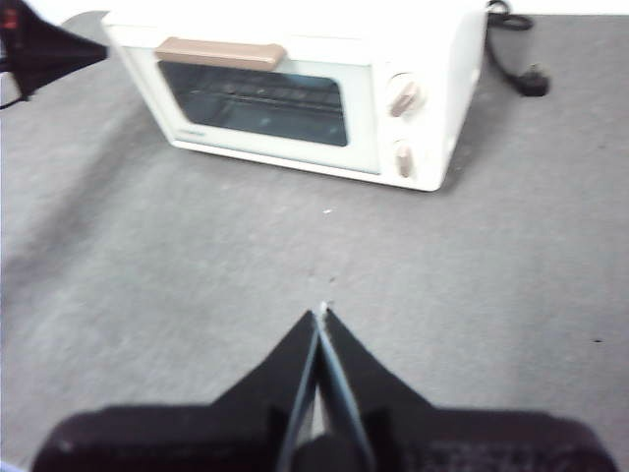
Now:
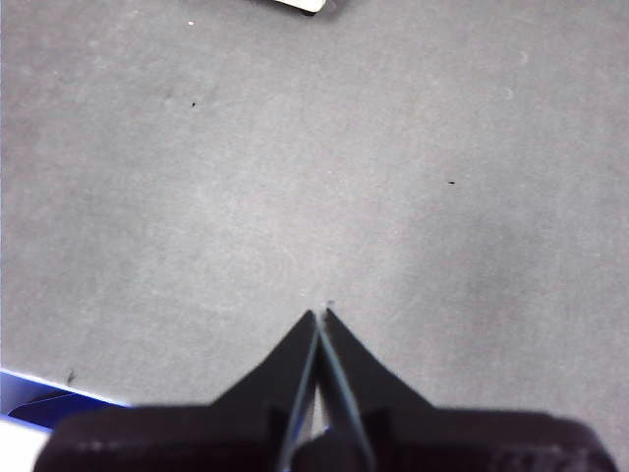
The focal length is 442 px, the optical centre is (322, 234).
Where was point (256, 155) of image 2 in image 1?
[389, 323]
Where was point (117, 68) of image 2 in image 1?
[271, 255]
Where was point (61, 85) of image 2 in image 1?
[229, 273]
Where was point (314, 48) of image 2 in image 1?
[435, 219]
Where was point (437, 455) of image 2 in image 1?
on the gripper
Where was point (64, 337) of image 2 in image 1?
out of view
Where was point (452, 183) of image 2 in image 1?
[599, 342]
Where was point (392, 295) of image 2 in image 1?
out of view
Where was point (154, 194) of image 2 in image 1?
hidden
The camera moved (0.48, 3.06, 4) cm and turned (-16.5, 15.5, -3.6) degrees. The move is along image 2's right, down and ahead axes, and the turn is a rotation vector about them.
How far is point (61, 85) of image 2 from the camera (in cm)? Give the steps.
In image 1: (229, 273)
Lens distortion: small
Without the rotation = (229, 273) rotated by (16.5, -15.5, 3.6) degrees = (91, 130)
Disparity in y = 130 - 85 = 45 px
Pixels from centre = 130 - 234 = -104 px
Depth = (focal length × move down - pixels from centre × move ahead) / disparity = (442 × 3.06 - (-104) × 4) / 45 = (1352.52 - (-416)) / 45 = 1768.52 / 45 = 39.3 cm
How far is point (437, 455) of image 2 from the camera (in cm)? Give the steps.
In image 1: it moves with the camera, so can't triangulate
Depth ≈ 5.3 cm
